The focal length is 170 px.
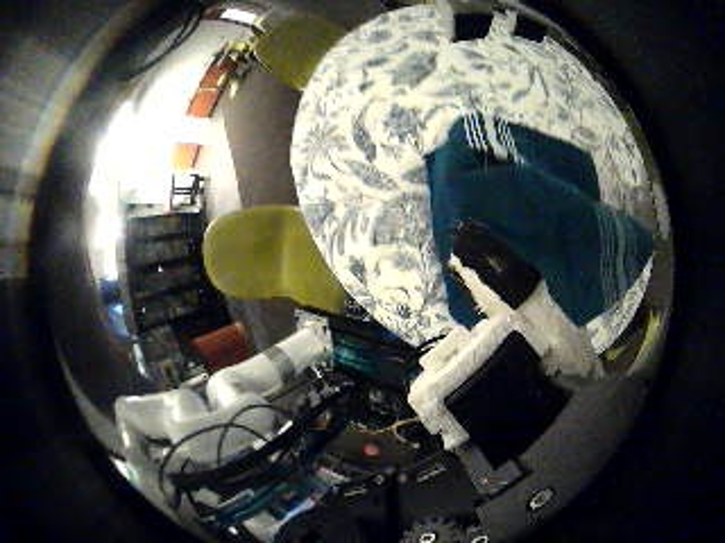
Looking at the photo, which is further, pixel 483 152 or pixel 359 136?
pixel 359 136

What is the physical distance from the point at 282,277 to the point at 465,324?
0.908m

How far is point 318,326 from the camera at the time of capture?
468 millimetres

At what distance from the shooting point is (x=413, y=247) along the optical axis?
0.257 metres

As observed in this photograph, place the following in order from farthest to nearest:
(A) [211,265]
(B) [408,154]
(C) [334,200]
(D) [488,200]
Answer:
(A) [211,265] → (C) [334,200] → (B) [408,154] → (D) [488,200]

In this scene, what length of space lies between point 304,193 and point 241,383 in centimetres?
41.9

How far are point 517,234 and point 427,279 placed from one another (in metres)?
0.145

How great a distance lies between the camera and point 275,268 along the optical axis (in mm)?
862

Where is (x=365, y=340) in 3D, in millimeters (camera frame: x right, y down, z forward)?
(12, 180, 409)

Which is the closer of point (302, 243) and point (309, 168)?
point (309, 168)

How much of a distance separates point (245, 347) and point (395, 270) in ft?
9.847

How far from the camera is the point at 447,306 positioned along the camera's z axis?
246 millimetres

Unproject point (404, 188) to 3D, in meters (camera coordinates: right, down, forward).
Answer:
(0.066, -0.120, 0.246)

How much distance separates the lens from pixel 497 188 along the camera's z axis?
124 mm

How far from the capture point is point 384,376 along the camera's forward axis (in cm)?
40.0

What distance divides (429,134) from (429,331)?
0.312 metres

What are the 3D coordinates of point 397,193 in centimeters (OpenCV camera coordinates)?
(5.6, -11.5, 25.2)

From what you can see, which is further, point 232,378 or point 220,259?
point 220,259

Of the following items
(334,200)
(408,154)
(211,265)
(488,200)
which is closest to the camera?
(488,200)

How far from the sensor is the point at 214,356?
70.74 inches

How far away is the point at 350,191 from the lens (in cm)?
29.0

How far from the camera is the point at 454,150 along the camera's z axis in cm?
15.6

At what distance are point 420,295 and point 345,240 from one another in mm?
160
